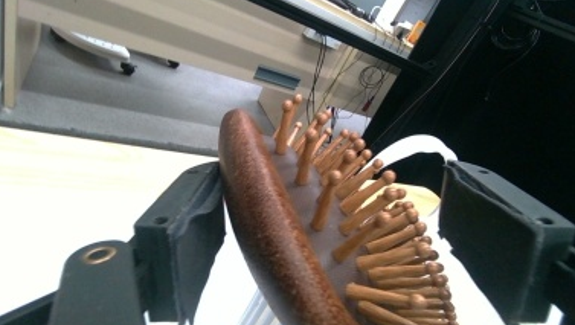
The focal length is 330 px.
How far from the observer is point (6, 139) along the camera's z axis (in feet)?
0.900

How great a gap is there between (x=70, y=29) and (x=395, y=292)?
1328mm

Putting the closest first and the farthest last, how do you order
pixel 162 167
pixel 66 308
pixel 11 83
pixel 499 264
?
pixel 66 308
pixel 499 264
pixel 162 167
pixel 11 83

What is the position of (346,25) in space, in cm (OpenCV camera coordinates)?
(24.9, -57.2, 137.0)

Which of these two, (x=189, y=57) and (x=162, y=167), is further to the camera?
(x=189, y=57)

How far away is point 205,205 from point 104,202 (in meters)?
0.210

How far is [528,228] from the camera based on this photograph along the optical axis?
2.60 inches

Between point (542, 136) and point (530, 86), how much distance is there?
0.192 m

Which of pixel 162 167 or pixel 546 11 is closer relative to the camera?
pixel 162 167

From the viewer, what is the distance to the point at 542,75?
3.701 feet

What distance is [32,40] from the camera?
1328mm

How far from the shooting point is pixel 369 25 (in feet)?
4.653

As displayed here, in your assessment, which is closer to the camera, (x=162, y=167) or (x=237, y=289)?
(x=237, y=289)

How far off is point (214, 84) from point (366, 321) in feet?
6.670

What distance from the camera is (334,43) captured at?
4.569 feet

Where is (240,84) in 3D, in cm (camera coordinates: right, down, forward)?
(-30.4, -50.5, 215.8)

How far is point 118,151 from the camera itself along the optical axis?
31.8cm

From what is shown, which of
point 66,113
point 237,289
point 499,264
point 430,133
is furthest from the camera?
point 430,133

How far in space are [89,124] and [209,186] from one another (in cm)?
136.9

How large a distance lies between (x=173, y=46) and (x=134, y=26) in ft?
0.447

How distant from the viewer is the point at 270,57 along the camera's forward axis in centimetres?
136.6

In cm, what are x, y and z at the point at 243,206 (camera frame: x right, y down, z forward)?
(-0.8, 0.8, 6.2)

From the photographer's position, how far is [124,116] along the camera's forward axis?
1371 millimetres
